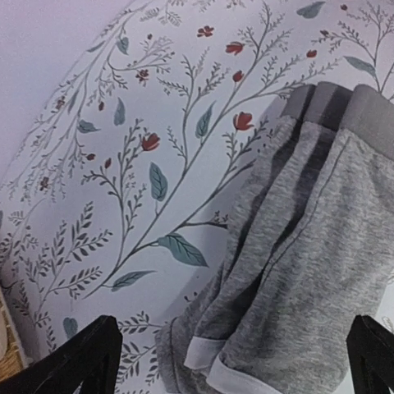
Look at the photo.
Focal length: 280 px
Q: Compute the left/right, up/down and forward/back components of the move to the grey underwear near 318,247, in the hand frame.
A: 43 mm to the right; 3 mm up; 50 mm forward
